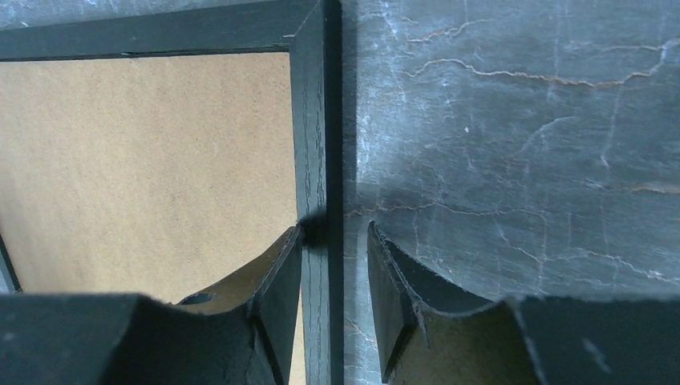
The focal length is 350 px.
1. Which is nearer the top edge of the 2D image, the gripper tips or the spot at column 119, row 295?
The gripper tips
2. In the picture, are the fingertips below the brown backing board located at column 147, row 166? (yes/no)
Yes
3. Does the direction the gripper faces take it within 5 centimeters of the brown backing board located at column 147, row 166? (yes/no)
No
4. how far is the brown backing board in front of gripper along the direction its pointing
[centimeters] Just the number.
4.9
